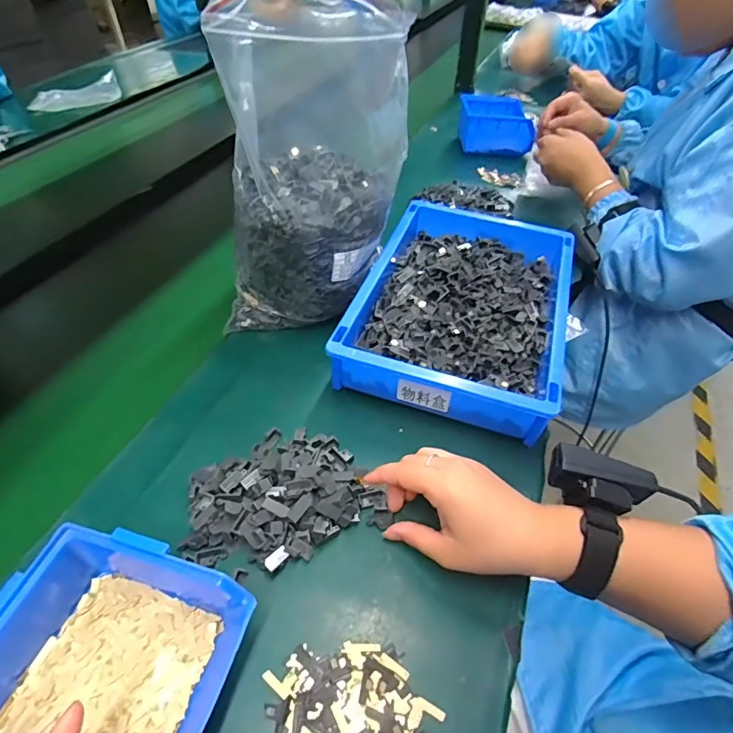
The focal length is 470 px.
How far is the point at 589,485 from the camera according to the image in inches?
13.22

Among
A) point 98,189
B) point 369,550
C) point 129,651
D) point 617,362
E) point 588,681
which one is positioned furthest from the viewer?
point 98,189

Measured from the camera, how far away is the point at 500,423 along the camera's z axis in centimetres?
43.2

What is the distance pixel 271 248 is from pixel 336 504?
247 mm

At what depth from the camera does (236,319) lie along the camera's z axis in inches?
21.13

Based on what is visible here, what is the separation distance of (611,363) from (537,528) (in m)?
0.531

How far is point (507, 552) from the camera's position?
32.1 centimetres

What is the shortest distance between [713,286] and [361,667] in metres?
0.574

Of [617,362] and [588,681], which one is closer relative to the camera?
[588,681]

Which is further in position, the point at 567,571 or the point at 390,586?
the point at 390,586

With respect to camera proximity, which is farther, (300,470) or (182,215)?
(182,215)

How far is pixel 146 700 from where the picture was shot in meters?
0.277

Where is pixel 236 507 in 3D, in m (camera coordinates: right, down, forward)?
(-0.101, 0.110, 0.361)

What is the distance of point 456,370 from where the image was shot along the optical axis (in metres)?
0.459

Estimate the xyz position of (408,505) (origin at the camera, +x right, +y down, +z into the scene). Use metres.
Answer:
(0.035, 0.117, 0.390)

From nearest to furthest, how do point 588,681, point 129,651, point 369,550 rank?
point 129,651 < point 369,550 < point 588,681

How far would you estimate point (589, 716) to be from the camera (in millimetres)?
387

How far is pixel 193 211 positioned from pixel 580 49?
1.169 meters

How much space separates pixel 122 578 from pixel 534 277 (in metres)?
0.522

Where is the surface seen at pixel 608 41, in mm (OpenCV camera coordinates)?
(662, -888, 1313)

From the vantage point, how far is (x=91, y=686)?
282mm

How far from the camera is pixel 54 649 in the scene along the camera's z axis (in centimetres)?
30.0

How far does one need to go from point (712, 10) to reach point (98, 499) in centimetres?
96.3
